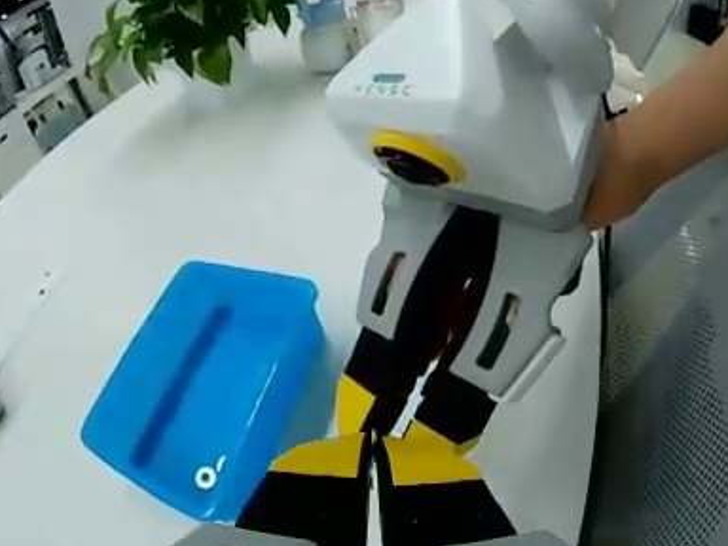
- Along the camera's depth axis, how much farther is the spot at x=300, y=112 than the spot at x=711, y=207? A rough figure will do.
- 14 inches.
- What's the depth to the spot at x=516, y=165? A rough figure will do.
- 3 inches.
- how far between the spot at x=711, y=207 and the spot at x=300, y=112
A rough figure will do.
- 21 inches.
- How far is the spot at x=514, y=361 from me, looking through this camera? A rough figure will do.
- 5 inches.
